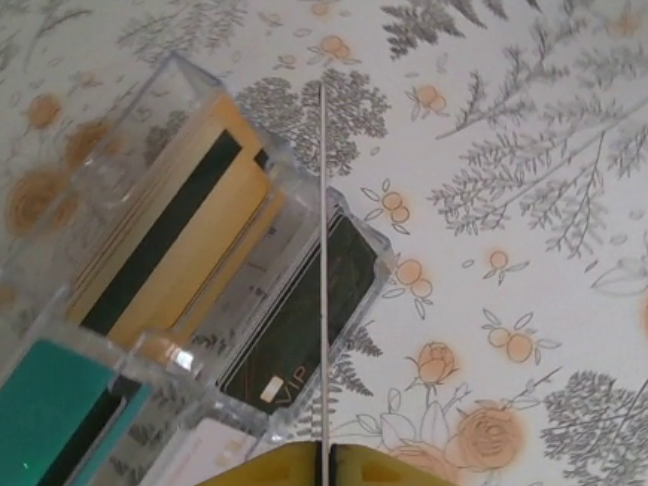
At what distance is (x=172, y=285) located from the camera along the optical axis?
0.21 metres

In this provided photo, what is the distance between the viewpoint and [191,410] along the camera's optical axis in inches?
8.62

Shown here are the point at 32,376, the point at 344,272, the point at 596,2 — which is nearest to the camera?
the point at 32,376

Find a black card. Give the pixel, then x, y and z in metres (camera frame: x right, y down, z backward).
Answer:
[301, 313], at (-0.009, 0.029, -0.236)

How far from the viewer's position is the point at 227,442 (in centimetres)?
23.1

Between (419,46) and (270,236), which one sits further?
(419,46)

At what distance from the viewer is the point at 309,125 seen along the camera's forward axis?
12.10 inches

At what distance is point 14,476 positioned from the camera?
0.635ft

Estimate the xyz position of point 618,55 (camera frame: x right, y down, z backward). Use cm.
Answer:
(15.3, -9.7, -30.4)

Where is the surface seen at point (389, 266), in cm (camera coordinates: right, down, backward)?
(3.1, 1.1, -27.7)

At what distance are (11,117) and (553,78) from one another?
0.973ft

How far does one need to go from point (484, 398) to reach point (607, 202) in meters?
0.11

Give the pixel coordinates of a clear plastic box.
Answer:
(152,336)

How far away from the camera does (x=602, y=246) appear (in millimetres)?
276

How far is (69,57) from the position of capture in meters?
0.33

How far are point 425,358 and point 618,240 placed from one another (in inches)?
4.26

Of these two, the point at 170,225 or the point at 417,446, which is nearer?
the point at 170,225

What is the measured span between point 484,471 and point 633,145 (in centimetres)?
17.4

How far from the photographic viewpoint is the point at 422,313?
0.28 metres
